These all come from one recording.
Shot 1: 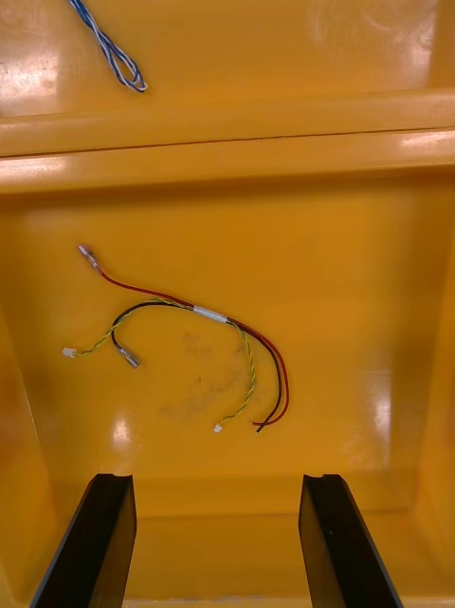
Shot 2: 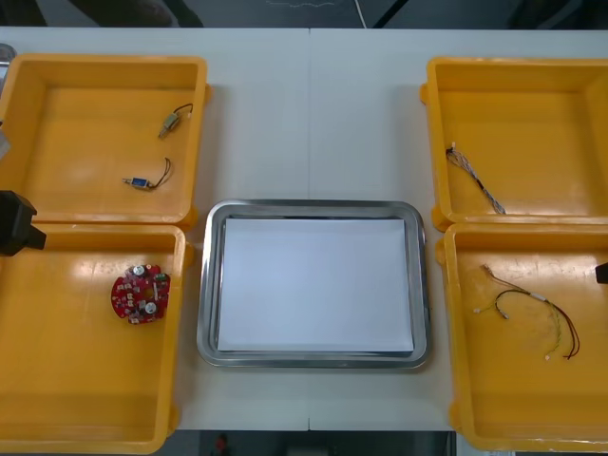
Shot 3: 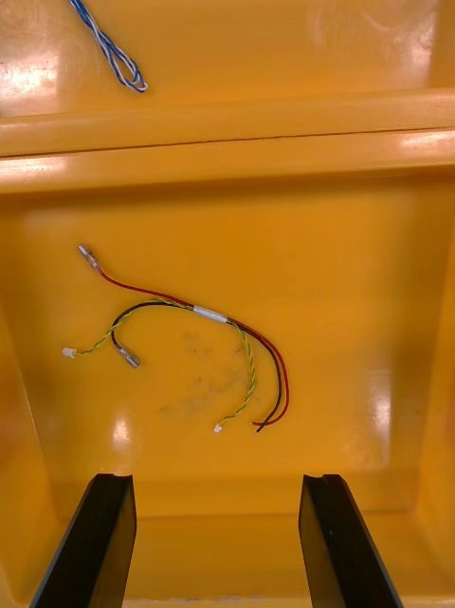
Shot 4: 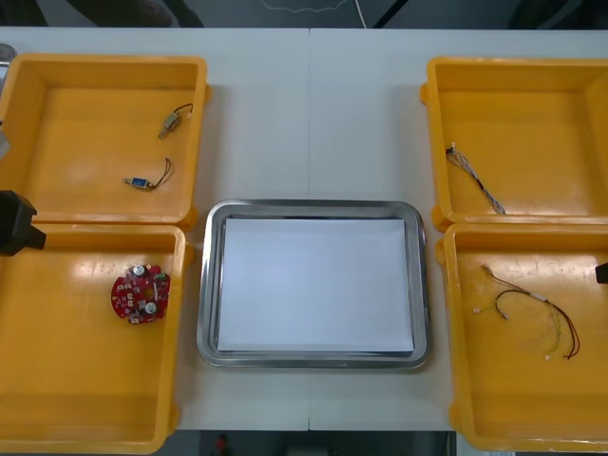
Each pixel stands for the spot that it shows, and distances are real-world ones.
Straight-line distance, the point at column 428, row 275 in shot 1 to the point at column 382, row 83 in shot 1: 121 millimetres.
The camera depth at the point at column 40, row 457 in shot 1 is 295 millimetres.
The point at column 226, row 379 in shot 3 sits 271 millimetres from the camera.
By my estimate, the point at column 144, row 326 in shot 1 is 259 millimetres from the camera.
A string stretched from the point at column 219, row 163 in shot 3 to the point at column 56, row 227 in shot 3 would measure 128 millimetres.
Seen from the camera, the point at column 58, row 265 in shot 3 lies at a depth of 246 millimetres.
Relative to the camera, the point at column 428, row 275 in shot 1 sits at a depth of 246 millimetres.
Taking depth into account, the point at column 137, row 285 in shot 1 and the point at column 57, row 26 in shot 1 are 151 millimetres apart.
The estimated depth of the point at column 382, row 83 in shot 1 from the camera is 210 millimetres.
